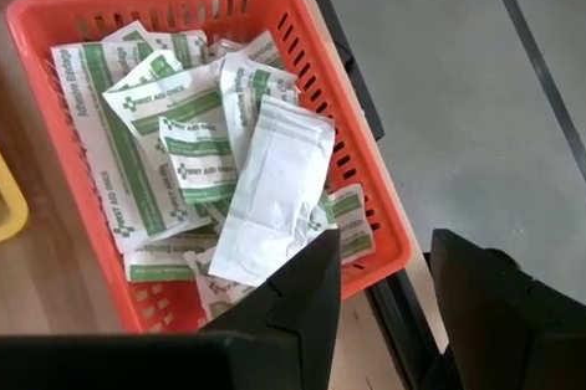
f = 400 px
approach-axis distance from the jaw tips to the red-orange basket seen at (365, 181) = 77 mm
